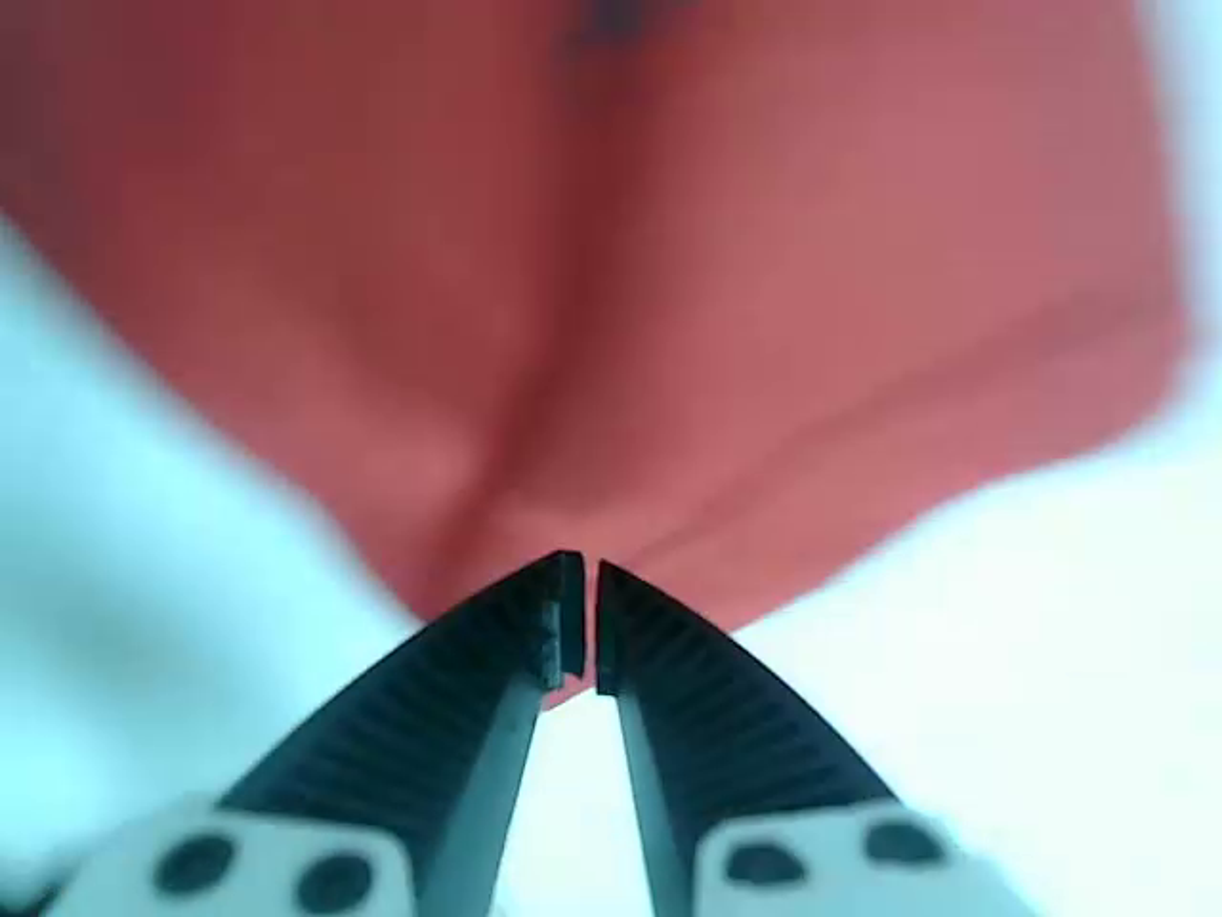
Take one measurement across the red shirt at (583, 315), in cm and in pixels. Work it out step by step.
Real size ≈ 20.0 cm
Opposite edges: (100, 315), (1184, 315)
Size in the image = 1184 - 100 = 1084 px
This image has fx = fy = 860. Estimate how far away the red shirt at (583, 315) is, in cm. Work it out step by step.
Depth = focal length × real size / size in the image = 860 × 20.0 / 1084 = 15.9 cm
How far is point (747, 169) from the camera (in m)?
0.147
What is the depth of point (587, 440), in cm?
16.9
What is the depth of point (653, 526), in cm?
17.6
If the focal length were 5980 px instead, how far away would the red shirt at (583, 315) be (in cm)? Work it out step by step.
Depth = focal length × real size / size in the image = 5980 × 20.0 / 1084 = 110.3 cm
